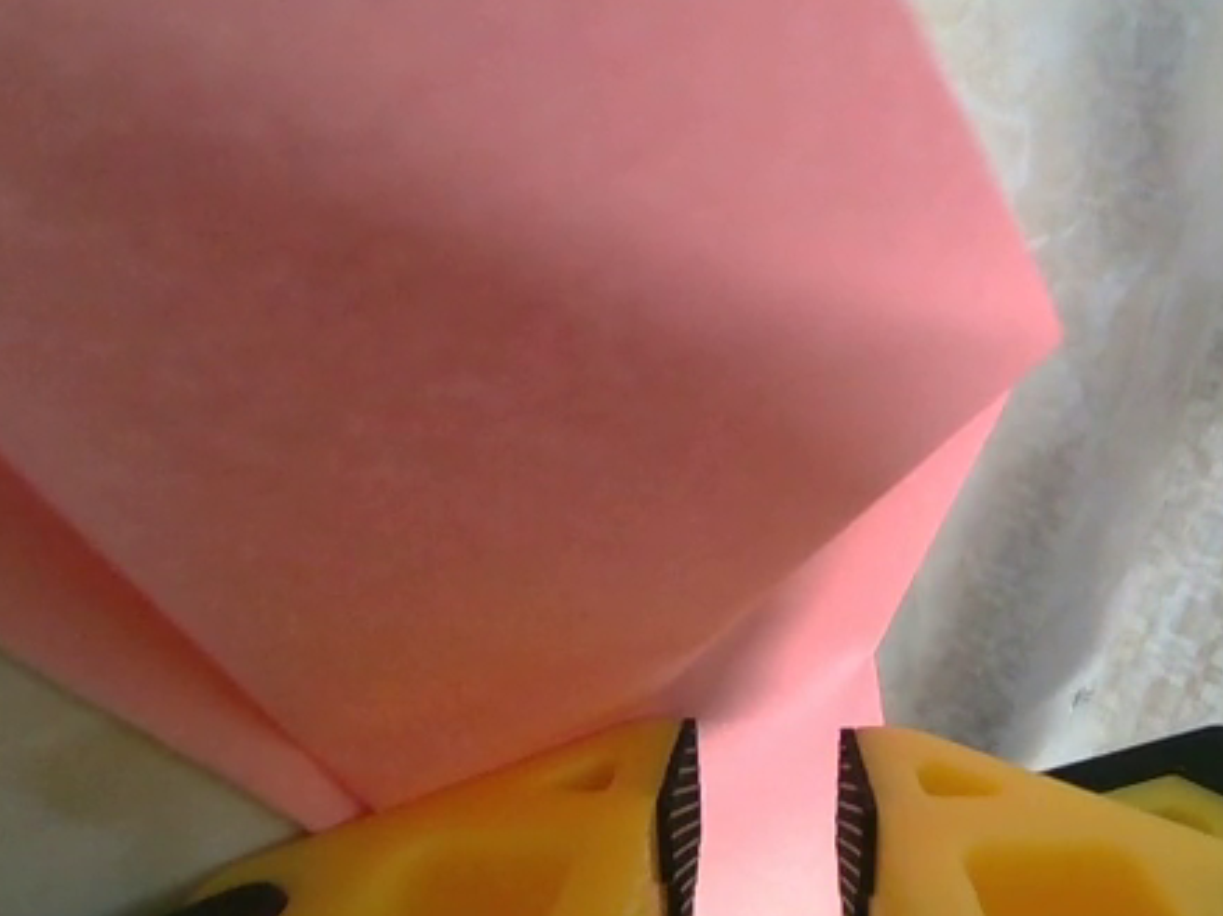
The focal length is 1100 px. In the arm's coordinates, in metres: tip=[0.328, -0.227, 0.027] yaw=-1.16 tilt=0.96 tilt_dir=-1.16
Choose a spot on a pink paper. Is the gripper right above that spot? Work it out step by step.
Pink paper: pixel (448, 219)
Spot straight below the gripper: (718, 748)
Gap right in the picture ≈ -0.021 m
Gap up in the picture ≈ 0.053 m
Picture right, in the arm's axes = (cos(yaw), sin(yaw)) = (cos(-1.16), sin(-1.16)) = (0.399, -0.917)
Picture up, in the arm's axes = (-sin(yaw), cos(yaw)) = (0.917, 0.399)
Move = gap right · picture right + gap up · picture up = -0.021 · (0.399, -0.917) + 0.053 · (0.917, 0.399) = (0.040, 0.040) m
New position = tip + move = (0.328, -0.227) + (0.040, 0.040) = (0.368, -0.187) m
Length of the move = √(0.040² + 0.040²) = 0.057 m
Lined up (within 0.02 m)? 0.057 ≥ 0.02, so no
